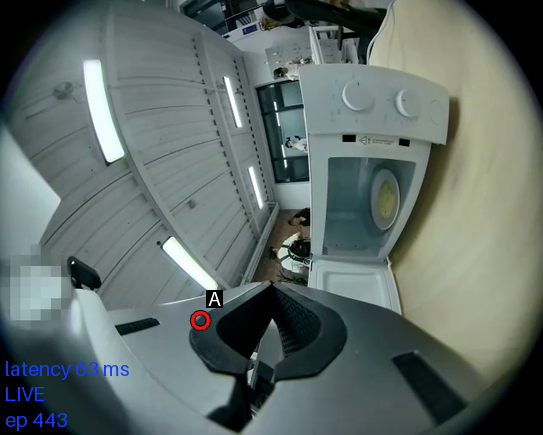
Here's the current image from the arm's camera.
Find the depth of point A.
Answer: 48 mm.
